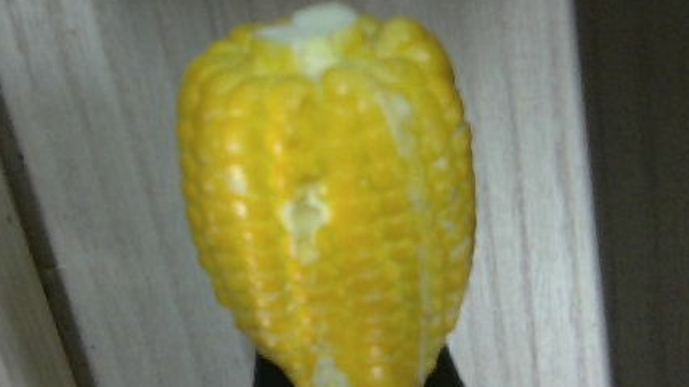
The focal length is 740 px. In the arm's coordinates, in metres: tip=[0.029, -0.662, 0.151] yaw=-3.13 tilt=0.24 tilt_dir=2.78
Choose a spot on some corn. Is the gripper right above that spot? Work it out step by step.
Corn: at (325, 135)
Going straight down, the gripper lands at: (310, 295)
Gap right in the picture ≈ -0.014 m (measured in the arm's xy plane; from this camera angle, the point appears right of the landing spot)
Gap up in the picture ≈ 0.061 m
Picture right, in the arm's axes = (cos(yaw), sin(yaw)) = (cos(-3.13), sin(-3.13)) = (-1.000, -0.012)
Picture up, in the arm's axes = (-sin(yaw), cos(yaw)) = (0.012, -1.000)
Move = gap right * picture right + gap up * picture up = -0.014 * (-1.000, -0.012) + 0.061 * (0.012, -1.000) = (0.015, -0.061) m
Goal = tip + move = (0.029, -0.662) + (0.015, -0.061) = (0.044, -0.723) m
Distance to move = sqrt(0.015^2 + (-0.061)^2) = 0.063 m
Lined up (within 0.02 m)? 0.063 >= 0.02, so no
